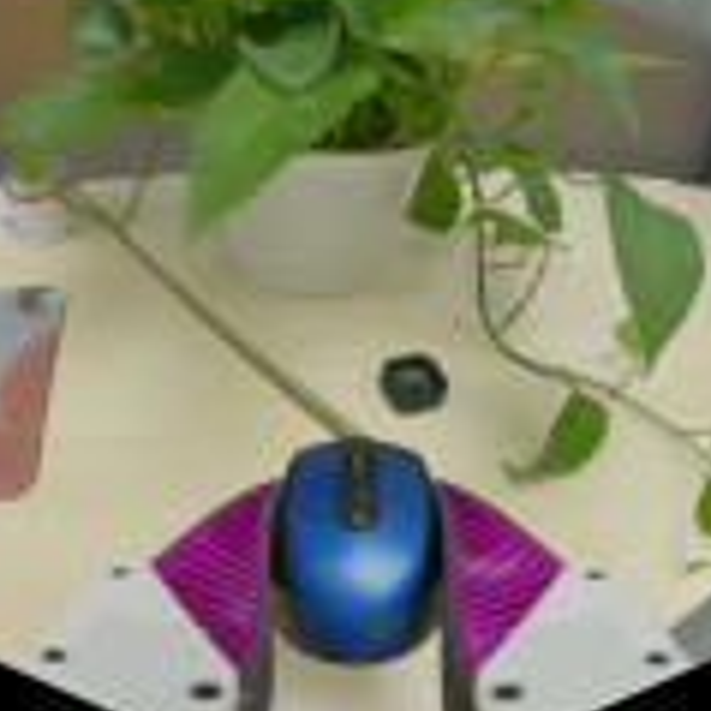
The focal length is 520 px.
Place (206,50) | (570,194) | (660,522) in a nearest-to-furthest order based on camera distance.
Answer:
(206,50)
(660,522)
(570,194)

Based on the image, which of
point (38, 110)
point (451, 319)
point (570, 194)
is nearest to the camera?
point (38, 110)

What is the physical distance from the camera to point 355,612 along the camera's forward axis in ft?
0.373

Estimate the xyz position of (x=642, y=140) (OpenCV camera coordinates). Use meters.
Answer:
(0.556, -0.397, 0.834)

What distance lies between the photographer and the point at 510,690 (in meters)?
0.071

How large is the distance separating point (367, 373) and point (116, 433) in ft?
0.571

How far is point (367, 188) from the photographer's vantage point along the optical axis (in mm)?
343

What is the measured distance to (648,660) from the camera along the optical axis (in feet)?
0.231

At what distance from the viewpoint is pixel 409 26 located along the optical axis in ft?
0.840

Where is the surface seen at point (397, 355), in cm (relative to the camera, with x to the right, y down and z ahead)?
(2.8, 0.0, 35.4)

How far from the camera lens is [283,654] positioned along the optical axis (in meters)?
0.217

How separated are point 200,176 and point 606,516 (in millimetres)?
297

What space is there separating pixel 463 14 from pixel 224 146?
172 mm

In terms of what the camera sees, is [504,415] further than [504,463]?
Yes

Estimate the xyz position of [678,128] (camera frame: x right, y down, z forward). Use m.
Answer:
(0.662, -0.439, 0.839)

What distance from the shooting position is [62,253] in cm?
42.7

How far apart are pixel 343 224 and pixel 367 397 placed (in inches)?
4.82

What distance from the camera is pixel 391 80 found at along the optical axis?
11.16 inches

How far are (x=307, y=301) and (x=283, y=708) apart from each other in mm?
305

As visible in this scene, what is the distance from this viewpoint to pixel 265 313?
402 millimetres

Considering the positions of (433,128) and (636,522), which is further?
(433,128)

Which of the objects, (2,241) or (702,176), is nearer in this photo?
(2,241)

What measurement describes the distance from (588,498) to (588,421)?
0.055m
